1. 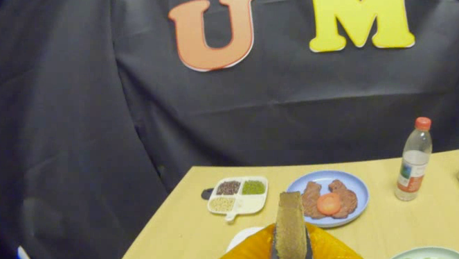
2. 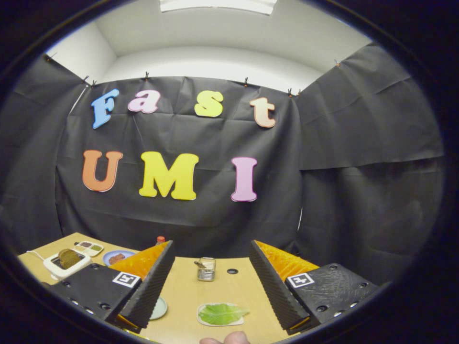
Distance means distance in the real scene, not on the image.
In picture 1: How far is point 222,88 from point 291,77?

24.3 centimetres

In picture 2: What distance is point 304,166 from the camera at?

97.5 centimetres

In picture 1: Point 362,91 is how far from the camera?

62.3 centimetres

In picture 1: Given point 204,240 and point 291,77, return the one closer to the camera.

point 204,240

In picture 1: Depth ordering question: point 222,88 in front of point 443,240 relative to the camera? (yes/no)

no

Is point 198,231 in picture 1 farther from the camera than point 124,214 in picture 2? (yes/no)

no

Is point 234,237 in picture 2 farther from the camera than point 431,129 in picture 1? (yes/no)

yes

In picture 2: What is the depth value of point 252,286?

46.1 centimetres

